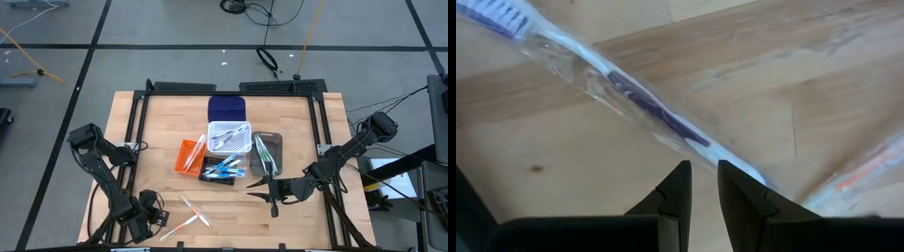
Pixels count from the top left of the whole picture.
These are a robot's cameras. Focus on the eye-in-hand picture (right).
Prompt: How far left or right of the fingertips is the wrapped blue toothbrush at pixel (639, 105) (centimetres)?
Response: Around 3.3 centimetres to the left.

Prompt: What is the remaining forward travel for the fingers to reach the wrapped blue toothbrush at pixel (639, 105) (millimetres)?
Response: About 22 millimetres, forward only.

